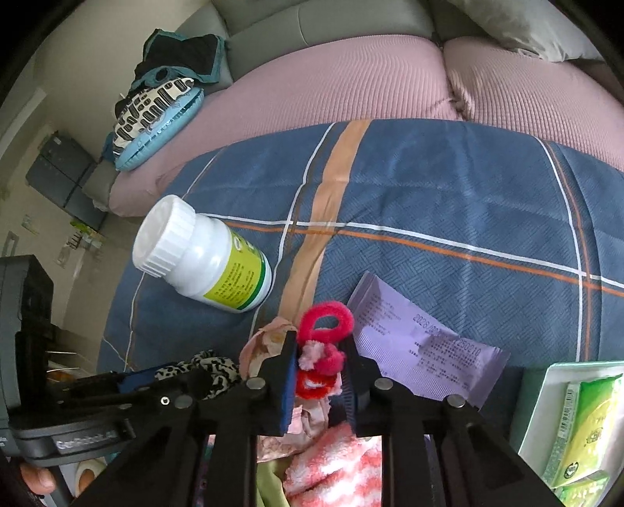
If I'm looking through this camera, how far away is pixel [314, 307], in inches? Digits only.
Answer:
4.5
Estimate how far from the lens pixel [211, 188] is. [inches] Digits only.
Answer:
10.7
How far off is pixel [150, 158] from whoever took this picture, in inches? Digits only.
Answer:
24.4
